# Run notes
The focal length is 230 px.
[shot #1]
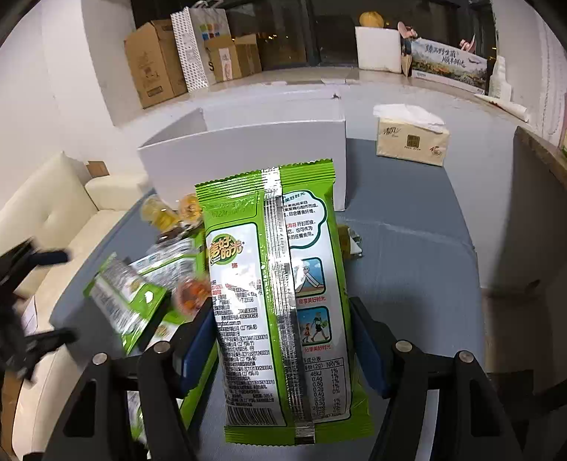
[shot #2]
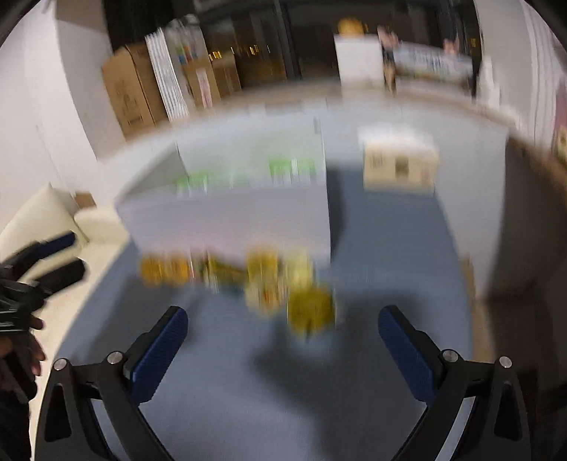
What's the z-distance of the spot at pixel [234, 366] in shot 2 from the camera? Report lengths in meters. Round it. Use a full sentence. From where the picture was taken, the spot at pixel [234, 366] in shot 2 is about 0.19 m away.
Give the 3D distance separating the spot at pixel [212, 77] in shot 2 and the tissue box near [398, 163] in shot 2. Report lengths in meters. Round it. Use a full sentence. In the real scene, the spot at pixel [212, 77] in shot 2 and the tissue box near [398, 163] in shot 2 are separated by 0.76 m, point to point.
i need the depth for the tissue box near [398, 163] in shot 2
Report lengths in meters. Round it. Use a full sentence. From where the picture was taken, the tissue box near [398, 163] in shot 2 is about 0.33 m away.
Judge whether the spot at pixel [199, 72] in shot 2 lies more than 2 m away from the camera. no
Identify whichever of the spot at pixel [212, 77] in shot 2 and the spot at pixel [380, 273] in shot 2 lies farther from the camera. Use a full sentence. Between the spot at pixel [380, 273] in shot 2 and the spot at pixel [212, 77] in shot 2, the one that lies farther from the camera is the spot at pixel [212, 77] in shot 2.
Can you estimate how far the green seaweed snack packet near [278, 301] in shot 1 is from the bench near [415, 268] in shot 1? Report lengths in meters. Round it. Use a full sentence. From the bench near [415, 268] in shot 1 to the green seaweed snack packet near [278, 301] in shot 1 it is 0.18 m.
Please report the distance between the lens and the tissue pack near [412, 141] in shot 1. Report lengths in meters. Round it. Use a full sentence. The range from the camera to the tissue pack near [412, 141] in shot 1 is 0.34 m.
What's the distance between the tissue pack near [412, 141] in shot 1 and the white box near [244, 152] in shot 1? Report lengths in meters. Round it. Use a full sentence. As the crow flies, the tissue pack near [412, 141] in shot 1 to the white box near [244, 152] in shot 1 is 0.29 m.
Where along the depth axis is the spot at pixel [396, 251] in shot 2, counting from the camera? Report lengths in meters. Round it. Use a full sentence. Judging by eye, the spot at pixel [396, 251] in shot 2 is 0.26 m from the camera.
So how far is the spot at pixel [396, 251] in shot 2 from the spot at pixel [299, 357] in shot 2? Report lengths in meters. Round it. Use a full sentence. The distance of the spot at pixel [396, 251] in shot 2 from the spot at pixel [299, 357] in shot 2 is about 0.17 m.
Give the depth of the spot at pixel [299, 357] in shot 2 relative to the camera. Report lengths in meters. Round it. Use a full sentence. Along the camera's viewing axis, the spot at pixel [299, 357] in shot 2 is 0.19 m out.
